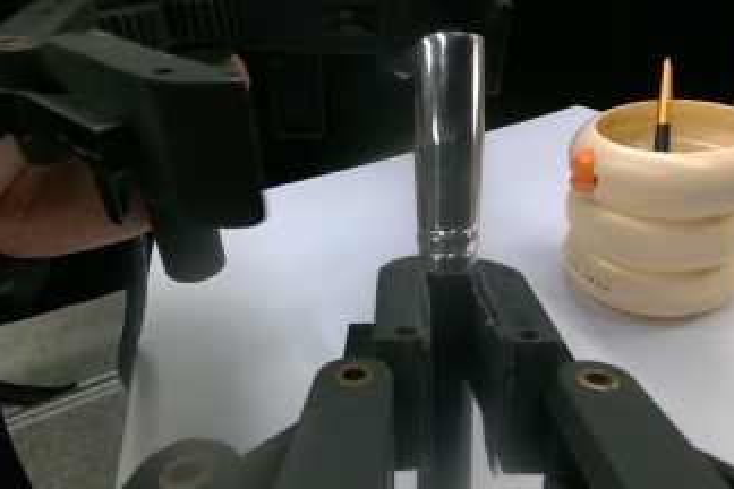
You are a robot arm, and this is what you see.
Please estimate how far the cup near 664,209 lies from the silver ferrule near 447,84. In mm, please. 197 mm.
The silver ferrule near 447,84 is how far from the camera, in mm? 80 mm.
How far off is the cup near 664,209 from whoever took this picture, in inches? 9.3 in.
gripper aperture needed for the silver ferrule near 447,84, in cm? 1.1 cm.
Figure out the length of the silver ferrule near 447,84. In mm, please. 39 mm.
